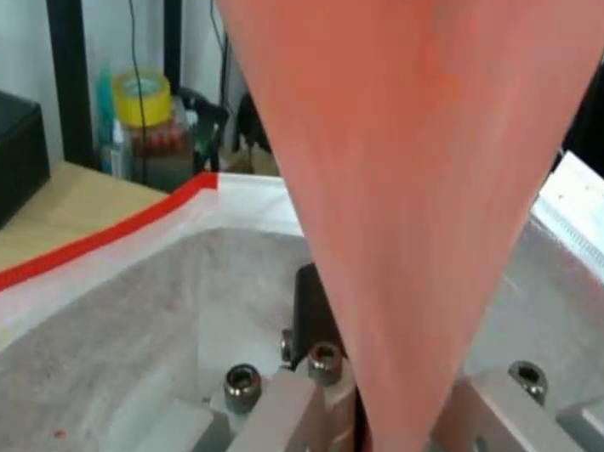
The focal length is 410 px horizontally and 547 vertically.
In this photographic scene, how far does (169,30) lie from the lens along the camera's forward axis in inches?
48.23

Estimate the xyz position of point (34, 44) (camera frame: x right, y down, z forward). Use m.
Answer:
(-0.495, -0.251, 0.788)

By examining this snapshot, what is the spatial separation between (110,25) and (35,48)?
17.7 centimetres

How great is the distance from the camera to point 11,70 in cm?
75.4

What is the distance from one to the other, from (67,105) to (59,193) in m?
0.20

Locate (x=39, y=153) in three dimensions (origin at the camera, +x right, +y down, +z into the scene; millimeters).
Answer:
(-391, -81, 629)

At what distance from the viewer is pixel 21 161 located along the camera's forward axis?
59.5 centimetres

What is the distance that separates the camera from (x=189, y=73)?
1.58m

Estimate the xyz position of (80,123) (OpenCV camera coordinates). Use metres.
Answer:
(-0.426, -0.147, 0.812)

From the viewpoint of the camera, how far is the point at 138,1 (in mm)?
1037

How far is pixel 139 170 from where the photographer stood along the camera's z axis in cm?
94.8

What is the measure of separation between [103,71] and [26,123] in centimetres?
38.3

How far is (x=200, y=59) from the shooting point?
5.410 feet

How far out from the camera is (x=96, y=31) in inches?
35.00

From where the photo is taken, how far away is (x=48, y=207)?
0.62 m
